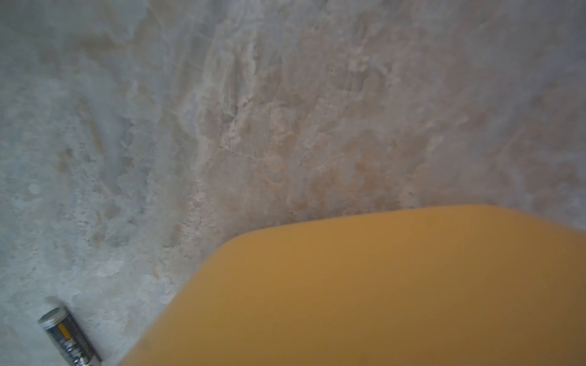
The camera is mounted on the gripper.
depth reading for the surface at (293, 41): 61 millimetres.
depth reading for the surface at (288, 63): 63 millimetres.
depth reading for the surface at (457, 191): 72 millimetres.
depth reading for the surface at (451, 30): 57 millimetres.
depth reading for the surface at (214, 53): 63 millimetres.
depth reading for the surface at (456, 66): 60 millimetres.
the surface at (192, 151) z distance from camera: 74 millimetres.
